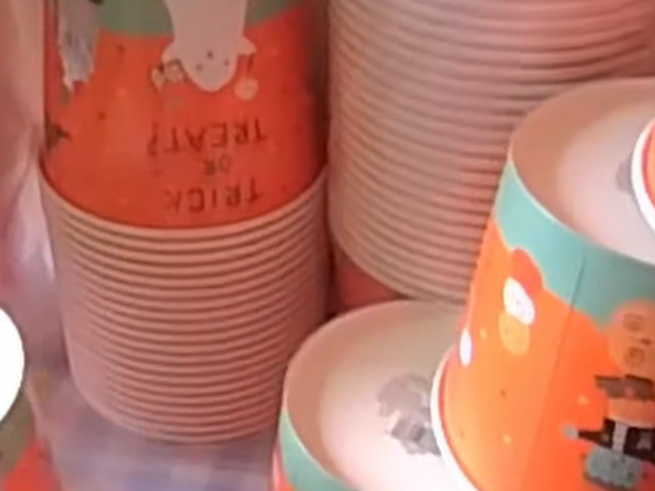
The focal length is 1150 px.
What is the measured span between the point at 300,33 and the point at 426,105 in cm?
9.3

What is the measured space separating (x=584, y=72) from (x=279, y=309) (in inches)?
9.21

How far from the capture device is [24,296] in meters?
0.686

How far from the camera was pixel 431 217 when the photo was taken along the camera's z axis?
1.774 feet

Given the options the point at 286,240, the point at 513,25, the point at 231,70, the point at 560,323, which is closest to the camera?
the point at 560,323

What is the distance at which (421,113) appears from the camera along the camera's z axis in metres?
0.513

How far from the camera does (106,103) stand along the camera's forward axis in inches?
21.67

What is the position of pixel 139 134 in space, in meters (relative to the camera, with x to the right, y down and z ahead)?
(-0.092, -0.054, 0.554)

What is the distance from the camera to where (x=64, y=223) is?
2.101 feet

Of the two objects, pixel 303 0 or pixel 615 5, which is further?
pixel 303 0

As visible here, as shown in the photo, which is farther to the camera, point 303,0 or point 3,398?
point 303,0

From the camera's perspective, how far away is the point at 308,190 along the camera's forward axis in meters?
0.640

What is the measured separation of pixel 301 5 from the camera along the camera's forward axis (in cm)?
56.1

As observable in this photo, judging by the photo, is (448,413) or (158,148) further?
(158,148)

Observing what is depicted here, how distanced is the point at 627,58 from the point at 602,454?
0.176 meters

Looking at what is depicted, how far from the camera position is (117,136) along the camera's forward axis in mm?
557

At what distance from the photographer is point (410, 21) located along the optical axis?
48.6 centimetres

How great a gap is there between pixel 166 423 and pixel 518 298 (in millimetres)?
295

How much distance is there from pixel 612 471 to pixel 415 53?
19.2 cm

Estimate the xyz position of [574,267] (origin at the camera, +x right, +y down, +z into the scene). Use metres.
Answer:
(0.084, 0.007, 0.394)

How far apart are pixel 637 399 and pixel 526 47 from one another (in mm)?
159

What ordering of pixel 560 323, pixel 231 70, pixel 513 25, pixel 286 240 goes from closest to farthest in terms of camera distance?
pixel 560 323, pixel 513 25, pixel 231 70, pixel 286 240

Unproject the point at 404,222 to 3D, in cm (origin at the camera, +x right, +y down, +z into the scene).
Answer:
(3.7, -1.1, 55.3)
